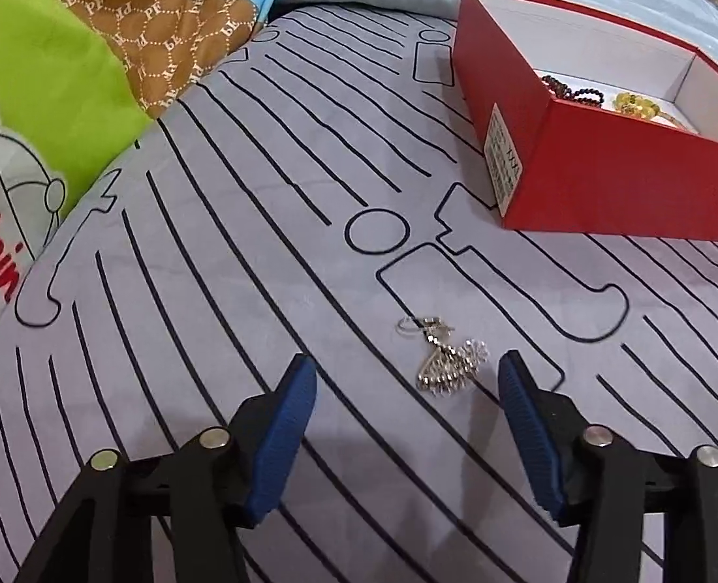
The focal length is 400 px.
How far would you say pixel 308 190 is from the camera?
0.570 ft

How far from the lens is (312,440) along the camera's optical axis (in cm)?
11.8

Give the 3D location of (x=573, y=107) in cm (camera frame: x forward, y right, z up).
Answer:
(10.9, 7.0, 6.0)

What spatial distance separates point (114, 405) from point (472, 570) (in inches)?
4.99

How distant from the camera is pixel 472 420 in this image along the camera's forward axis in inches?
4.76

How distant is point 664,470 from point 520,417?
0.134ft

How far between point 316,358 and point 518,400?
66mm

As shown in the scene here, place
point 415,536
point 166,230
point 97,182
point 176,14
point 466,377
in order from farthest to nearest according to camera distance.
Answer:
point 176,14, point 97,182, point 166,230, point 466,377, point 415,536

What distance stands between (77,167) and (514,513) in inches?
9.88

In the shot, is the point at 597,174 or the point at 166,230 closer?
the point at 597,174

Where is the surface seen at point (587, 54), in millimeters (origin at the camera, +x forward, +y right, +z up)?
(238, 178, 186)

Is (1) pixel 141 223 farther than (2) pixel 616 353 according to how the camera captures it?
Yes

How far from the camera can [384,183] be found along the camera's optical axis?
0.177m

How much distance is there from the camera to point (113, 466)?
6.6 centimetres

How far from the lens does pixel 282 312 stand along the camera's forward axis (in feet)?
0.460

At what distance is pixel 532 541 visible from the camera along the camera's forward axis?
9.8cm

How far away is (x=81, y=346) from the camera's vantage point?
0.129 metres

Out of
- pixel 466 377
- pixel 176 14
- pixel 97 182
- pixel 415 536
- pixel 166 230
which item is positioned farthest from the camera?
pixel 176 14

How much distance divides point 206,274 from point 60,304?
7.3cm

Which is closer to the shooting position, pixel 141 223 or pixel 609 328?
pixel 609 328

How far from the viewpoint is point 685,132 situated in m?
0.107

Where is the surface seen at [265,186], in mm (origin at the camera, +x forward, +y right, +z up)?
(175, -43, 47)

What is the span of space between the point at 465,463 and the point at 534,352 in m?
0.048
